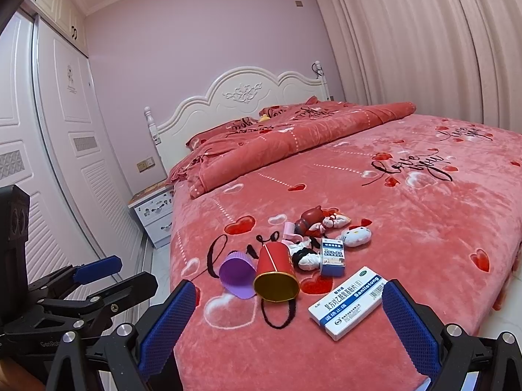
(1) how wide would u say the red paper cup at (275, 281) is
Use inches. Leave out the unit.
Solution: 2.3
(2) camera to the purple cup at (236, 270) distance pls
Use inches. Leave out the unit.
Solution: 15.3
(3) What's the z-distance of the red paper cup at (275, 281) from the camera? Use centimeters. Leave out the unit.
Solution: 33.8
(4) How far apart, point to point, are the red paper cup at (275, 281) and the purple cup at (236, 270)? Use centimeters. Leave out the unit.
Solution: 8.7
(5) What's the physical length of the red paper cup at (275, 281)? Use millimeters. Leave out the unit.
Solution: 97
